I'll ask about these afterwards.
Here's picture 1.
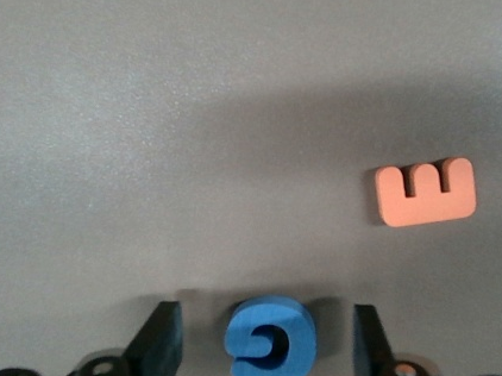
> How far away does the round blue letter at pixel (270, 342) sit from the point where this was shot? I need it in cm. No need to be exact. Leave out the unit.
16
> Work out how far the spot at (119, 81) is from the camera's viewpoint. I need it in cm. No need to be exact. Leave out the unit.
16
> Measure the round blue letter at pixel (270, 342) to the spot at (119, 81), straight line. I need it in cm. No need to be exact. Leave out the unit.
10
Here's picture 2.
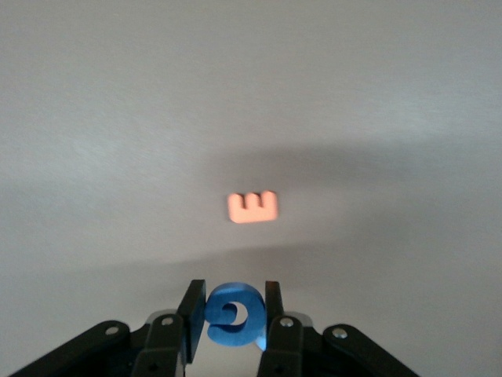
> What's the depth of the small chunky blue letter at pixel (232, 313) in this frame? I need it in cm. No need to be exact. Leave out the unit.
15
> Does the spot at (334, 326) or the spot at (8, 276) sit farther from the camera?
spot at (8, 276)
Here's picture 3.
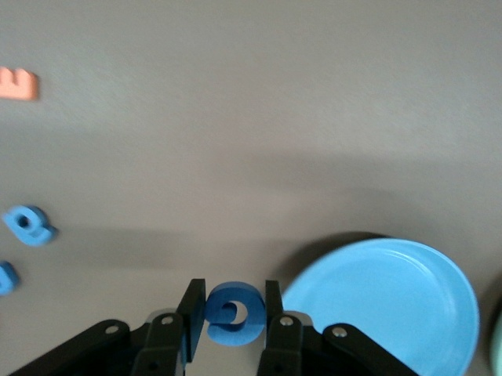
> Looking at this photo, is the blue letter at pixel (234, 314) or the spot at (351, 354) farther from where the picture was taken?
blue letter at pixel (234, 314)
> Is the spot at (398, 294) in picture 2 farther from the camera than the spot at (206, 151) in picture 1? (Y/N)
Y
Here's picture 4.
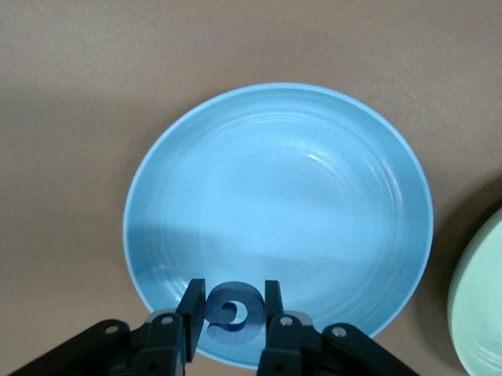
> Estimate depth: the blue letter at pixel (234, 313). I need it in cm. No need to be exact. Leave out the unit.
15
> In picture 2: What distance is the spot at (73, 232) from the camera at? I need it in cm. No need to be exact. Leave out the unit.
22
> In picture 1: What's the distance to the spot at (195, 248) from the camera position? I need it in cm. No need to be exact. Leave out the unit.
17
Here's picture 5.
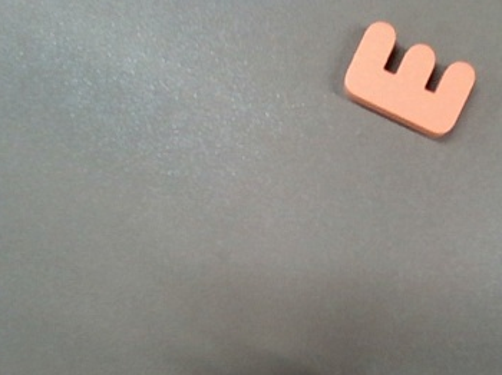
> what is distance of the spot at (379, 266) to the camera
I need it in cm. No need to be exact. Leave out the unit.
15
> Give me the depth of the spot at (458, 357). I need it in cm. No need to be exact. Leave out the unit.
15
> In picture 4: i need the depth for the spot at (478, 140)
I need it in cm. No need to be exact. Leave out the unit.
21
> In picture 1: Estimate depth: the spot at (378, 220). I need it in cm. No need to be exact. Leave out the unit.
16
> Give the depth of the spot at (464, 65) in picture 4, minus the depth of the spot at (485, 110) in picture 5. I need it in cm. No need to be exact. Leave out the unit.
4
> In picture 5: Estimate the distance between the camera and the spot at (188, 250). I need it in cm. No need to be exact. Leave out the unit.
16
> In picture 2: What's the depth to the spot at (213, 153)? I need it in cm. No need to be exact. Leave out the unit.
22
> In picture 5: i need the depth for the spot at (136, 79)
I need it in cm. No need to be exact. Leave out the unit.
16
